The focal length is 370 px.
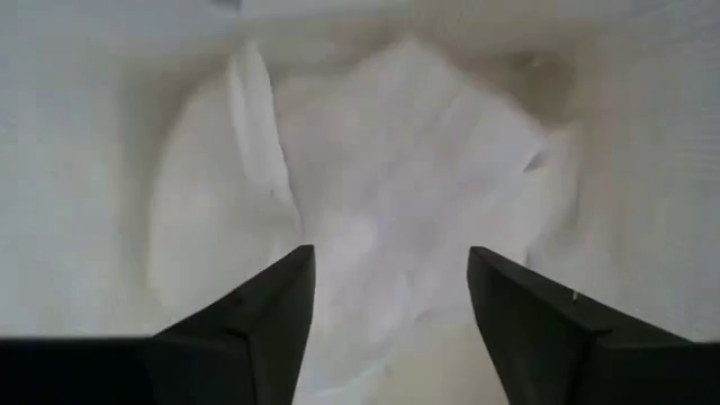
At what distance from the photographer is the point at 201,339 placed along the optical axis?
5.5cm

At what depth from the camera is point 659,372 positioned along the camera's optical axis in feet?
0.15

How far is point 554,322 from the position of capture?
0.07 m

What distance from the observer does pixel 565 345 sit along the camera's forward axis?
0.07 m

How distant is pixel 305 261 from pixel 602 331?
6.2 centimetres

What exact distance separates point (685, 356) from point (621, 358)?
0.41 inches

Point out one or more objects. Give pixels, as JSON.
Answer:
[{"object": "white cloth", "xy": [393, 192]}]

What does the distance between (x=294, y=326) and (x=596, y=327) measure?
5.8 cm

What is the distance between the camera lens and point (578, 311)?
0.214 ft

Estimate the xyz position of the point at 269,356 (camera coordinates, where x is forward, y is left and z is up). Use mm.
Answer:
(67, 17, -28)

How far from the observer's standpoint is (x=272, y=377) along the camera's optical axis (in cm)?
6.9

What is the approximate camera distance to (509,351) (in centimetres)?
8.6

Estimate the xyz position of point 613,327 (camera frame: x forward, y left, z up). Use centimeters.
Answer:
(5.9, -4.2, -2.1)

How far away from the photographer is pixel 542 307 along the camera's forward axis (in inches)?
2.82
